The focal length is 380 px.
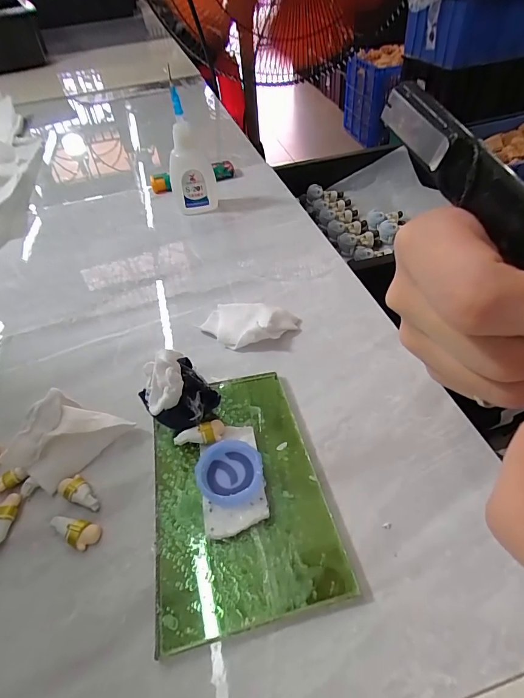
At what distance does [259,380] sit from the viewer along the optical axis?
7.60 inches

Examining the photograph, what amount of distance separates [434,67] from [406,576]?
1.964 metres

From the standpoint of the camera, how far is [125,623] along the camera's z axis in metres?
0.131

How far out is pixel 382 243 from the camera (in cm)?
55.1

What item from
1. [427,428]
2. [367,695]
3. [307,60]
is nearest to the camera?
[367,695]

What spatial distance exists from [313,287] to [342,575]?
0.539 feet

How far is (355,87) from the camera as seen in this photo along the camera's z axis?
6.380 ft

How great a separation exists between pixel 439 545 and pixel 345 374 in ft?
0.279

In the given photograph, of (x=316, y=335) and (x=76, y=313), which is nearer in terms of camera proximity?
(x=316, y=335)

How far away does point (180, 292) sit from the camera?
25.3 cm

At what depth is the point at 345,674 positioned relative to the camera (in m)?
0.118

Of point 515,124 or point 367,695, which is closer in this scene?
point 367,695

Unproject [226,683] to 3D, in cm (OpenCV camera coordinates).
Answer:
(-1.1, 10.4, 11.8)

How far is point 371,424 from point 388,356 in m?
0.043

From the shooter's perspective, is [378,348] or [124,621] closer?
[124,621]

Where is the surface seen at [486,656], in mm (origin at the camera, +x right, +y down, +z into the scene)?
(69, 95, 117)

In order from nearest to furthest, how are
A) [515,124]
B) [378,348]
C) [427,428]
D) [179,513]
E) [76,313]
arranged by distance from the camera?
[179,513], [427,428], [378,348], [76,313], [515,124]

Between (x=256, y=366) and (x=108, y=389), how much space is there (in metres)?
0.080

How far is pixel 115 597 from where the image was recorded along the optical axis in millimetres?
137

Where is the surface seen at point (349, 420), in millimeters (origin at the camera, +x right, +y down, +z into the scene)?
(41, 34, 177)

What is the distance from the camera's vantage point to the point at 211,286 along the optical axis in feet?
0.837

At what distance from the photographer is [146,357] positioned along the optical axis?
0.705ft

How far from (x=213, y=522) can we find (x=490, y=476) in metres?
0.114
